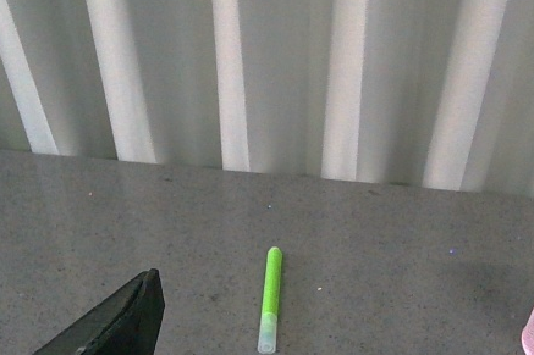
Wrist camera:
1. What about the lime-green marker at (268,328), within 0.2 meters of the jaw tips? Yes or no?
No
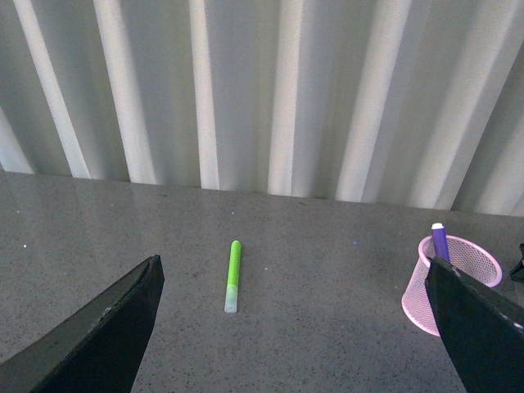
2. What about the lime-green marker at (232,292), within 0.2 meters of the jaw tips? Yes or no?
No
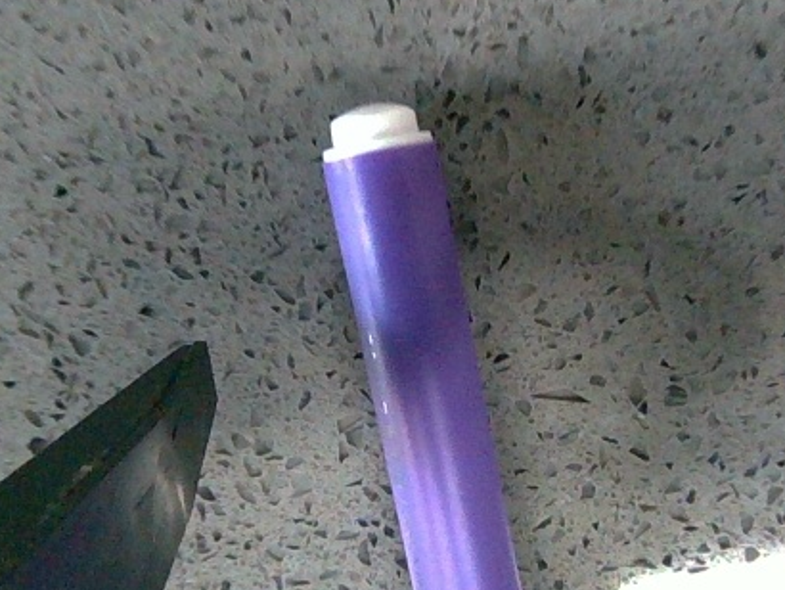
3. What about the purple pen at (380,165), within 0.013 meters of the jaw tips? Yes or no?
No
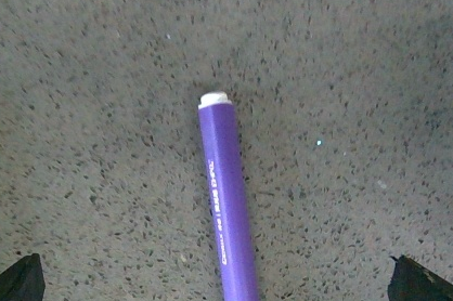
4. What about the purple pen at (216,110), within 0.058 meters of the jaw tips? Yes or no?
No
